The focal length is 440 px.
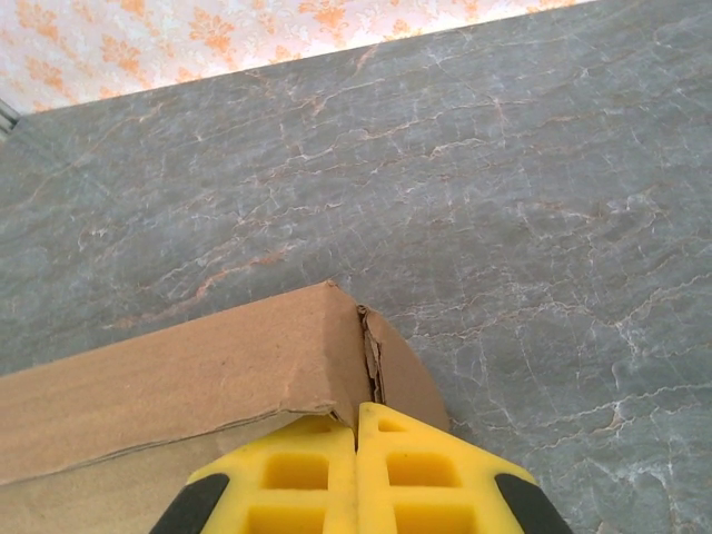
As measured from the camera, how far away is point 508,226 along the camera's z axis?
0.953ft

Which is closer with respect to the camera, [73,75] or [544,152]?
[544,152]

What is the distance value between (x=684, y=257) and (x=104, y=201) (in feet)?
1.673

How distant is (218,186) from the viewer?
1.344ft

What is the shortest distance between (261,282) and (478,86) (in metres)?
0.241

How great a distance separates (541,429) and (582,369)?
40 mm

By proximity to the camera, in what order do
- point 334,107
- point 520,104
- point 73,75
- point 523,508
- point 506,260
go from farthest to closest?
point 73,75 > point 334,107 > point 520,104 > point 506,260 > point 523,508

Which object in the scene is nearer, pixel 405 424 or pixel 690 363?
pixel 405 424

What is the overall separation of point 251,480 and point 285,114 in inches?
16.30

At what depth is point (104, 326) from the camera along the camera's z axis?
0.369m

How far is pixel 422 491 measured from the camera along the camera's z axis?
0.060 meters

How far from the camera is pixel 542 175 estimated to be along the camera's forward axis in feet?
0.988

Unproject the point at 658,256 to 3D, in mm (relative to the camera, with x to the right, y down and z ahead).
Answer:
(172, -4, 250)

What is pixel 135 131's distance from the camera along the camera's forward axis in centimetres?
51.0

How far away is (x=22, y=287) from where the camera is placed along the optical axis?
0.434 m

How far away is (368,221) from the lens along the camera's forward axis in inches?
13.01

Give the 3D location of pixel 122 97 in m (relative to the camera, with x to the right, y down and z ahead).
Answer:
(-0.311, -0.217, 0.564)
